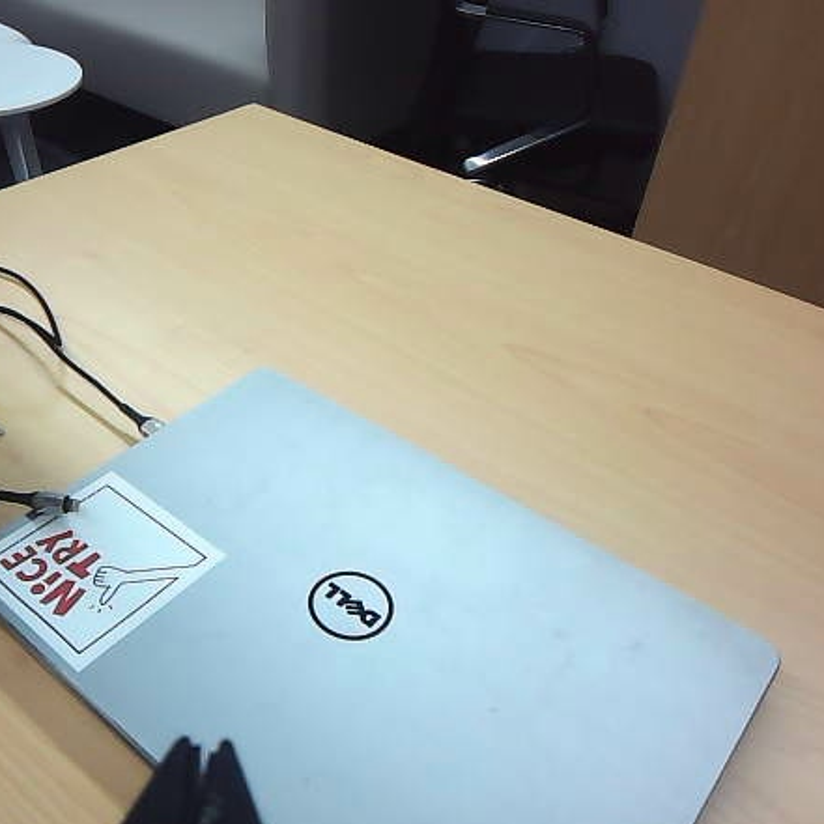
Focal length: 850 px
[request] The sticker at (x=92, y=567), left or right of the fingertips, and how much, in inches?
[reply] left 3.6 in
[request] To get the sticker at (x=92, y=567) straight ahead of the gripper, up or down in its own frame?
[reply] down
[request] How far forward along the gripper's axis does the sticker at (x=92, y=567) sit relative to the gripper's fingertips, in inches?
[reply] approx. 10.2 in
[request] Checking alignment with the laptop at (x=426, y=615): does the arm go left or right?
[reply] right
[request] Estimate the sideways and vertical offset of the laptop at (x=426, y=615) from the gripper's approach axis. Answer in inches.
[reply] right 2.7 in, down 7.6 in
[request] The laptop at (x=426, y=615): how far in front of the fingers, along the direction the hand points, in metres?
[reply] approx. 0.237 m
